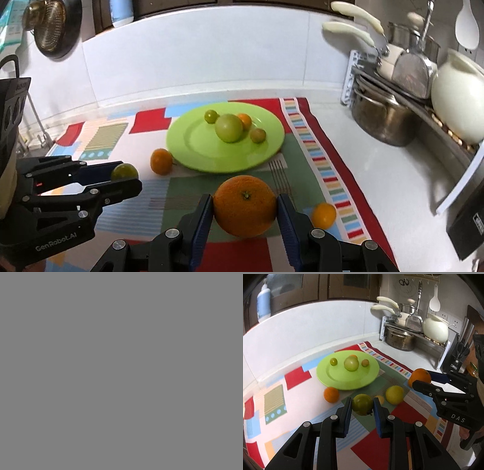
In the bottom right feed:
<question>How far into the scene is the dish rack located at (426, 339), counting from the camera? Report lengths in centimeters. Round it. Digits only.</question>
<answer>34</answer>
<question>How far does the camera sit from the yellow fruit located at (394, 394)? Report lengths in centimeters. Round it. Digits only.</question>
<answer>21</answer>
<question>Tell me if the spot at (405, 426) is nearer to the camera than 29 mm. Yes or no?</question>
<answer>No.</answer>
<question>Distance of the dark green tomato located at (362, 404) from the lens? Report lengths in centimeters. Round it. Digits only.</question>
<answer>10</answer>
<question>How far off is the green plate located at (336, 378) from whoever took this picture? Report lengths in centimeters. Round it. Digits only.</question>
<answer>29</answer>
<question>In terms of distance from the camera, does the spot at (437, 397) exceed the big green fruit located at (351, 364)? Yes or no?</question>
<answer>No.</answer>
